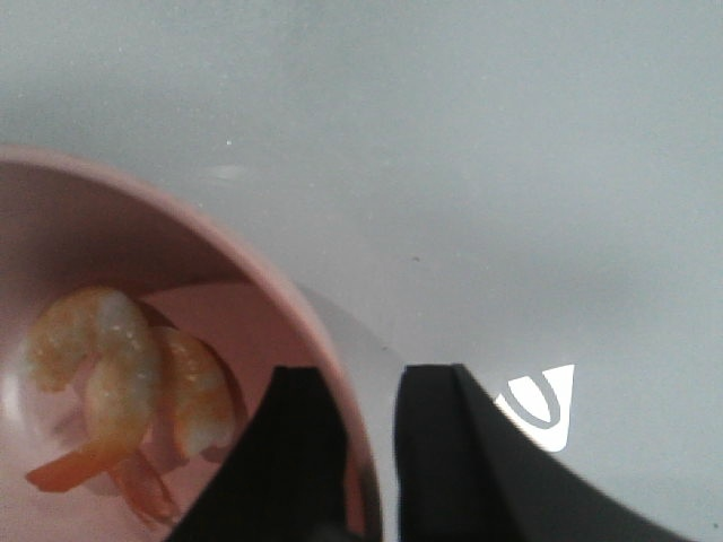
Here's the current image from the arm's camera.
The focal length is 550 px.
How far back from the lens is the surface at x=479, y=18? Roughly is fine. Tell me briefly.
The distance between the lens and the surface at x=479, y=18 is 15 cm.

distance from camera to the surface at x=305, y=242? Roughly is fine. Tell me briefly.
The distance between the lens and the surface at x=305, y=242 is 15 cm.

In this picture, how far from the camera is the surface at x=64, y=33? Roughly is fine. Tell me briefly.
The estimated depth of the surface at x=64, y=33 from the camera is 15 cm.

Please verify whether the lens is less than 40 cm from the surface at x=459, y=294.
Yes

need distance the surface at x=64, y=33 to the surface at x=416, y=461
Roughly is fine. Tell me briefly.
Measured in 3D, the distance from the surface at x=64, y=33 to the surface at x=416, y=461 is 15 cm.

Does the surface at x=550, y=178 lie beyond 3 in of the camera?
Yes

